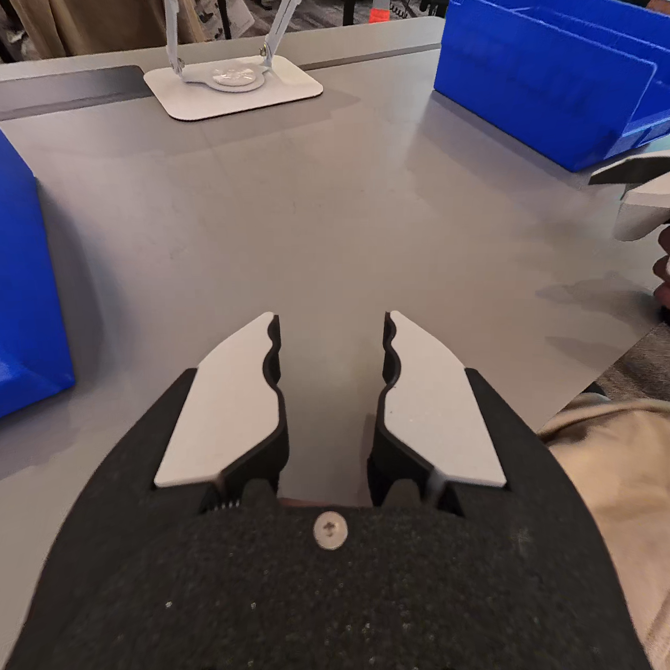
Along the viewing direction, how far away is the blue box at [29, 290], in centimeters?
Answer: Roughly 17.0 cm.
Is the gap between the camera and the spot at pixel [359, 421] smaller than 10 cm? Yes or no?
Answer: No.
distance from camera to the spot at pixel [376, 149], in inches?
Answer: Roughly 13.8 in.
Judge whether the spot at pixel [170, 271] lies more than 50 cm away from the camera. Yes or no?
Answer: No.
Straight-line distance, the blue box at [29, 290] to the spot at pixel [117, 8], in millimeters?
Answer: Roughly 1735 mm.
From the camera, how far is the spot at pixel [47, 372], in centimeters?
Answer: Roughly 14.9 cm.
